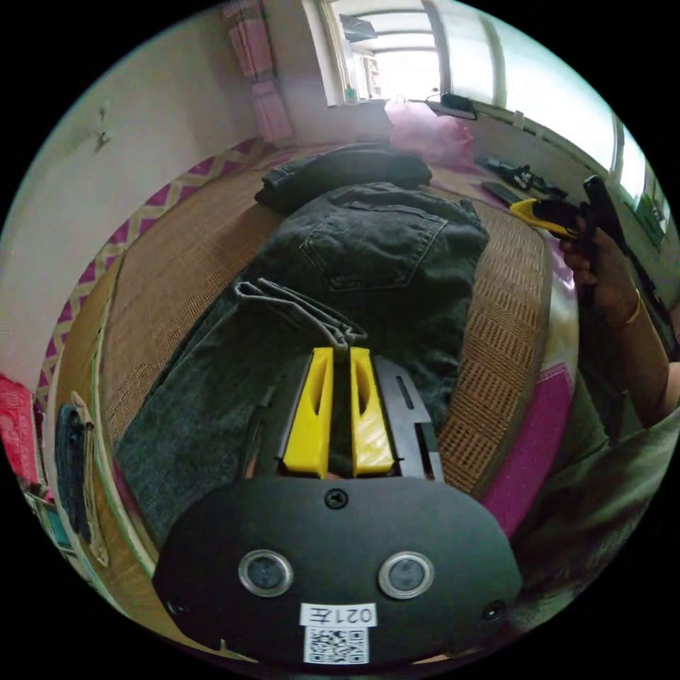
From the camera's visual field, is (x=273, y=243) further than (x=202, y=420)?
Yes

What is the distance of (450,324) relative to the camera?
22.7 cm

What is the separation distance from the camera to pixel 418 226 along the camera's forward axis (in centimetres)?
26.6

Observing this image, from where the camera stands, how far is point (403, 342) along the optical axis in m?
0.232

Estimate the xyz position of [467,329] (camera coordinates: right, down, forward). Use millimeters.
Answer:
(171, -21, 245)

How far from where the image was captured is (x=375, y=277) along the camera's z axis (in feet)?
0.819

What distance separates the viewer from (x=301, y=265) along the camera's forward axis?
28.1 cm

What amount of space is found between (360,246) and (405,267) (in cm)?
7.3

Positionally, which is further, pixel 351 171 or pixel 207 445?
pixel 351 171

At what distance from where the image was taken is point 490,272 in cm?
28.0

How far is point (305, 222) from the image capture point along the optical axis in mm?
316

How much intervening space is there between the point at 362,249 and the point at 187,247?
59.4cm

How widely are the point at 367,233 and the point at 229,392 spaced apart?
0.290 meters

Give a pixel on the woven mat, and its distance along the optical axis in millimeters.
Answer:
(510, 312), 242 millimeters

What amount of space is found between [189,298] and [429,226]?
0.479 meters

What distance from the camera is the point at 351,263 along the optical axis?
0.847 ft

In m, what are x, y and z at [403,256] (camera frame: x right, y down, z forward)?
(0.080, -0.119, 0.247)
